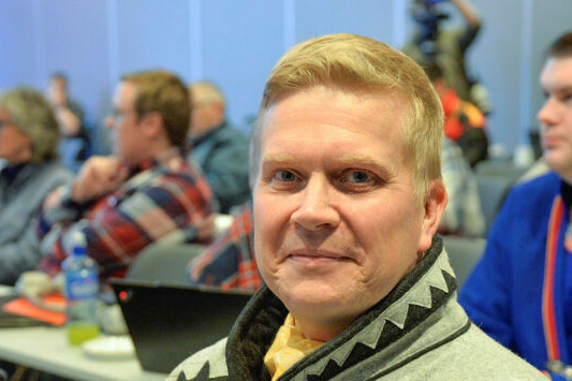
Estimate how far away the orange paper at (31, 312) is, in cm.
334.4
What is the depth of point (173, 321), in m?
2.453
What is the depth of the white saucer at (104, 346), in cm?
280.9
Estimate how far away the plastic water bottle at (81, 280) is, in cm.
303.7
